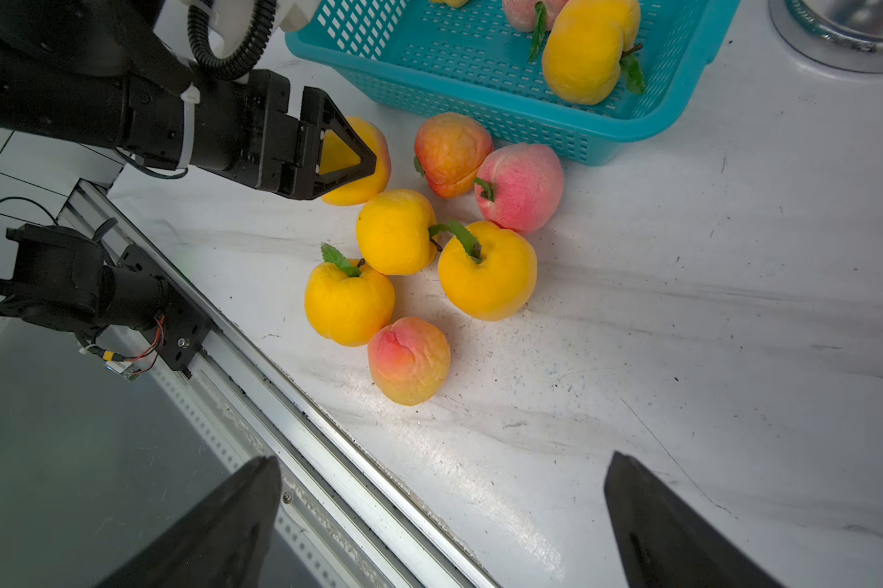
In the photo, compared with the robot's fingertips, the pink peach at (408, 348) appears higher.
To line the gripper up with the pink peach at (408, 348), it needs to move 3 centimeters to the left.
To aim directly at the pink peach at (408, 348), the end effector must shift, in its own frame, down.
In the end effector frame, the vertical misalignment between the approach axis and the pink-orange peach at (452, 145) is 5 centimeters up.
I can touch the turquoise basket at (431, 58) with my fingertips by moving 2 centimeters to the left, 13 centimeters up and 41 centimeters forward.
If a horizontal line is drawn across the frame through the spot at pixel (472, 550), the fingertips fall above it.
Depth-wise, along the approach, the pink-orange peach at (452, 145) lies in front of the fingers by 26 centimeters.
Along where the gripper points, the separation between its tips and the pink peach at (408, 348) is 15 centimeters.
